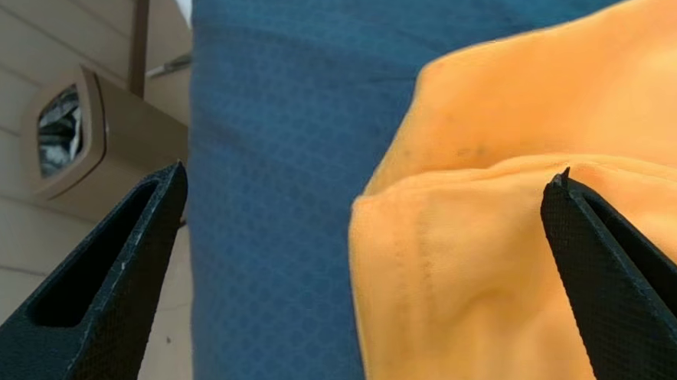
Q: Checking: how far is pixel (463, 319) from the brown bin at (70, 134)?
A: about 82.1 centimeters
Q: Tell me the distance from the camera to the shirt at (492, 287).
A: about 13.8 centimeters
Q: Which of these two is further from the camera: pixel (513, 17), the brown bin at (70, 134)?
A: the brown bin at (70, 134)
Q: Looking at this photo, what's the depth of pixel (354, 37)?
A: about 20.1 centimeters
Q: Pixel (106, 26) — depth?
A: about 111.3 centimeters
